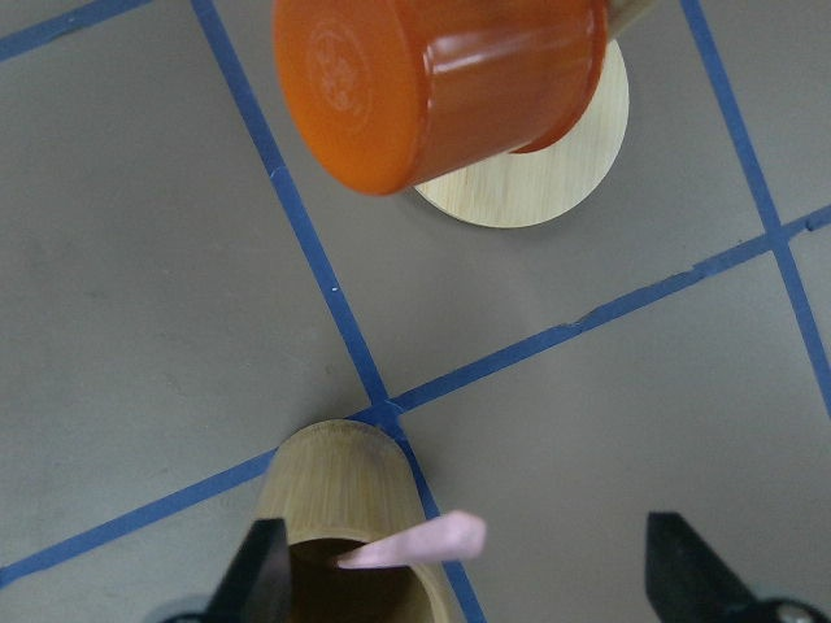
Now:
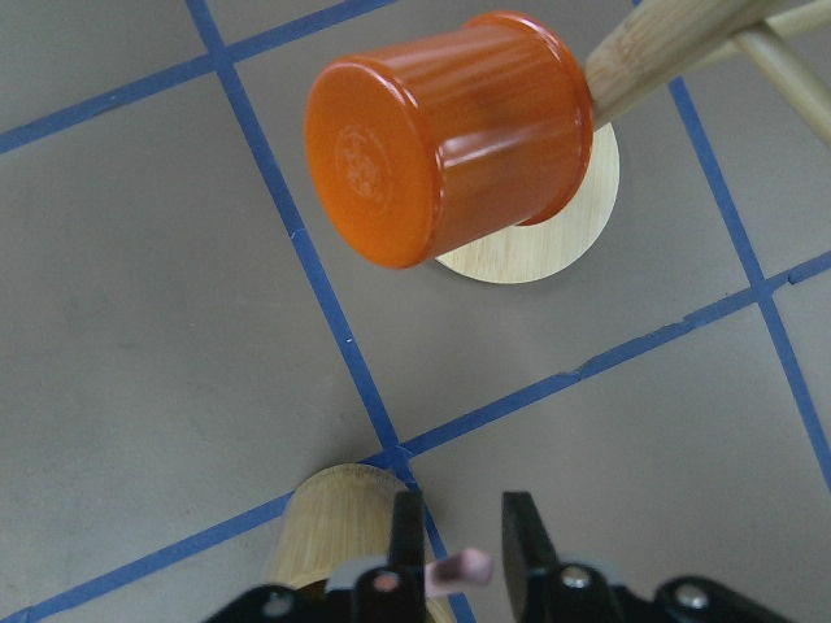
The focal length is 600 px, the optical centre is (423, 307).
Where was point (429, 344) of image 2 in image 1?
[420, 294]
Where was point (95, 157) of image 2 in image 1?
[53, 87]
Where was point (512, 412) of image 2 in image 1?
[509, 366]
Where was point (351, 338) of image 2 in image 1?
[336, 286]
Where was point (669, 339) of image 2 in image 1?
[677, 289]
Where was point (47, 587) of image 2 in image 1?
[19, 547]
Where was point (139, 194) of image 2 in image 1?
[103, 127]
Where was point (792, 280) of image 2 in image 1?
[811, 227]
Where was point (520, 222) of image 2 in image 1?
[518, 147]
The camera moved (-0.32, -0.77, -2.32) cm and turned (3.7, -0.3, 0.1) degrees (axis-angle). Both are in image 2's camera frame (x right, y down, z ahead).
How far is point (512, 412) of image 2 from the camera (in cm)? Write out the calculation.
Same point in image 1: (509, 366)
Lens distortion: small
With the camera's turn undone = (509, 366) rotated by (-3.7, 0.3, -0.1) degrees = (513, 405)
Parallax in y = 405 - 412 = -7 px, too small to triangulate
Depth: about 34.8 cm
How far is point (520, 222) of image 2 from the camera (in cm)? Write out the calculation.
Same point in image 1: (518, 147)
Lens distortion: small
With the camera's turn undone = (518, 147) rotated by (-3.7, 0.3, -0.1) degrees = (520, 188)
Parallax in y = 188 - 222 = -34 px
Pixels from centre = 188 - 307 = -119 px
Depth = (focal length * move down - pixels from centre * move ahead) / parallax = (600 * (-0.77) - (-119) * (-2.32)) / (-34) = (-462 - 276.08) / (-34) = -738.08 / (-34) = 21.7 cm
